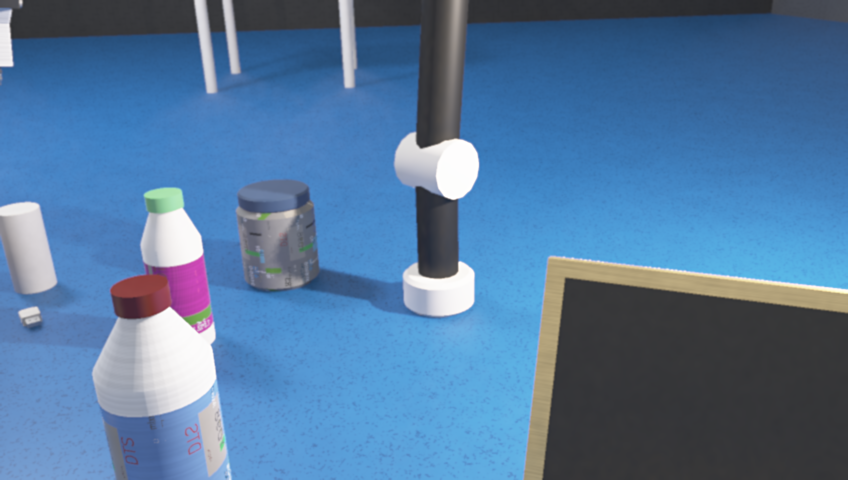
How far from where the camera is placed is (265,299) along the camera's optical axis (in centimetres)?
72.7

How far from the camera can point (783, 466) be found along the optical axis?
30.1 centimetres

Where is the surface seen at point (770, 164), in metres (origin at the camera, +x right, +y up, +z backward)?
(0.557, 0.121, -1.143)

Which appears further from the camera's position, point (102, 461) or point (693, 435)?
point (102, 461)

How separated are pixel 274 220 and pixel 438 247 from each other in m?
0.171

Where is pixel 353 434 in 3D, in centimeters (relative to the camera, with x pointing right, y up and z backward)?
(-5.1, -14.0, -51.4)

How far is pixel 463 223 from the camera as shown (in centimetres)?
92.3

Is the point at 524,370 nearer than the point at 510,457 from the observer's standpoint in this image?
No

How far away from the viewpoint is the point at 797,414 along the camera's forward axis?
300 millimetres

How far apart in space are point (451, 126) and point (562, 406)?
34.9 cm

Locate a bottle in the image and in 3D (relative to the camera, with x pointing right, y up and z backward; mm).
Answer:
(178, 258), at (-207, -16, -599)

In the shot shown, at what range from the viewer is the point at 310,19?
3.865m

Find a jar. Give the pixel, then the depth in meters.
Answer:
(277, 234), 0.715 meters

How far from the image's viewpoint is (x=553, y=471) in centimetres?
33.5

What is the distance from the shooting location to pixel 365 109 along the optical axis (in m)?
1.673

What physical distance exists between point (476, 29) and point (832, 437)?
3.488 metres

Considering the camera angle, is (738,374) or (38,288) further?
(38,288)

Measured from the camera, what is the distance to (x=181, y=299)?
0.611 meters

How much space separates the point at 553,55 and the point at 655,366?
2.345 metres
